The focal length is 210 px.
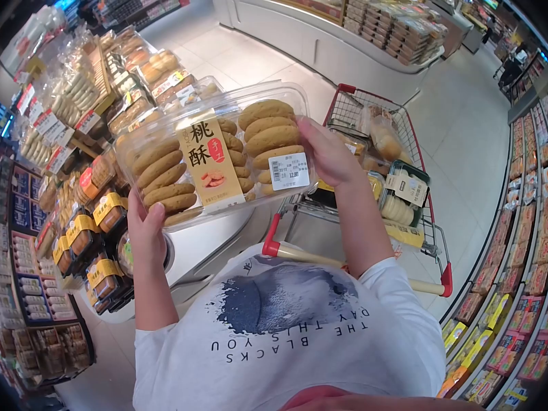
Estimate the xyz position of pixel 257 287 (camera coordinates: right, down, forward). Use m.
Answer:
(-0.022, 0.113, 0.273)

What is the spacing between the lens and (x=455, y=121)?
1.43m

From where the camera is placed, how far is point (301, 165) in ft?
0.80

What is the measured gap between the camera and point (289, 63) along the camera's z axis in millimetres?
1790

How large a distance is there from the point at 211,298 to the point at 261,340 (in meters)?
0.09

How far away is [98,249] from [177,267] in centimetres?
31.0

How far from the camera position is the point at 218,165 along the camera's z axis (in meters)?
0.23

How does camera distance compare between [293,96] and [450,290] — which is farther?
[450,290]

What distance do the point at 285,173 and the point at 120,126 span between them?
802 millimetres

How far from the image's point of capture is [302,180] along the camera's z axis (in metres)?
0.25

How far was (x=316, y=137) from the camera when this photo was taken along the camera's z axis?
0.768 ft

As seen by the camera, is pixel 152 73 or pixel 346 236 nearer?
pixel 346 236

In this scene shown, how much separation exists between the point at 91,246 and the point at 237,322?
2.124 feet

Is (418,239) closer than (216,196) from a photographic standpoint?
No

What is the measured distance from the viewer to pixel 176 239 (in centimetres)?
73.2

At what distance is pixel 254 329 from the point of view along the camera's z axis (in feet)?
0.70

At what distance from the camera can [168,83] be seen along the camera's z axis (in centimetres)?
74.6

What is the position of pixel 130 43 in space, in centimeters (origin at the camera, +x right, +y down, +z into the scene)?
(-114.8, -130.1, 99.8)

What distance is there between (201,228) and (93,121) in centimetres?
62.8

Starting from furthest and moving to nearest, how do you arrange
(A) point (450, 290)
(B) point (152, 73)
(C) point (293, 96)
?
(B) point (152, 73) > (A) point (450, 290) > (C) point (293, 96)

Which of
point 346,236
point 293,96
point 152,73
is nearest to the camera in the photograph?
point 293,96

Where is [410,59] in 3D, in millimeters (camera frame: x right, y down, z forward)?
(906, -952, 902)

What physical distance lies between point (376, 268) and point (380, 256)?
24 millimetres
